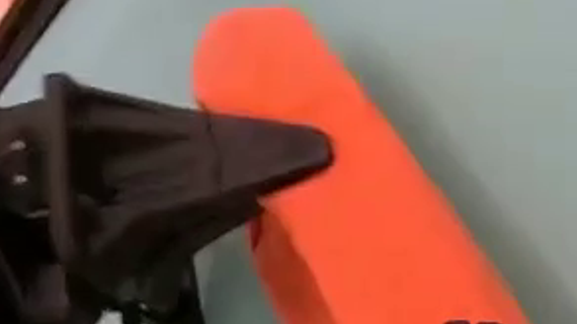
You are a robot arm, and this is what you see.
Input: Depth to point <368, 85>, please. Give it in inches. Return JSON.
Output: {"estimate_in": 10.4}
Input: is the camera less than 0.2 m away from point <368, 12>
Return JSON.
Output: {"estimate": false}
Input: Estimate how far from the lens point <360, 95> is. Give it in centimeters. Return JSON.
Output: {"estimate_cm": 21.9}
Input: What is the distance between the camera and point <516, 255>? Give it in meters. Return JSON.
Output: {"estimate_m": 0.187}
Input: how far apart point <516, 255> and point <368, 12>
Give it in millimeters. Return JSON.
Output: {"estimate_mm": 135}
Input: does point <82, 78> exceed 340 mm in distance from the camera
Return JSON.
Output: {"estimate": true}
